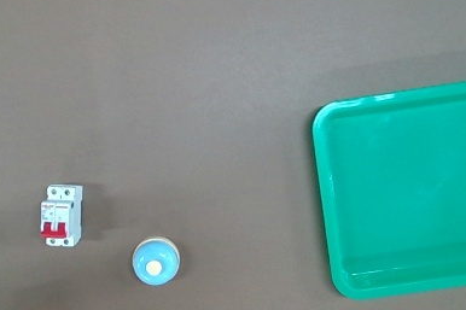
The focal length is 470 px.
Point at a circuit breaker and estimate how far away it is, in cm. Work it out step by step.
Pixel: (62, 214)
Endpoints: (61, 185), (61, 246)
Span in pixels = 246 - 185 = 61 px
Actual span ≈ 7.8 cm
Depth = focal length * actual span / span in pixels = 470 * 7.8 / 61 = 60.1 cm
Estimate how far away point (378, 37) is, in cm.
61.7
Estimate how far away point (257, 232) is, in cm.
63.8
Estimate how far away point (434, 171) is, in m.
0.624
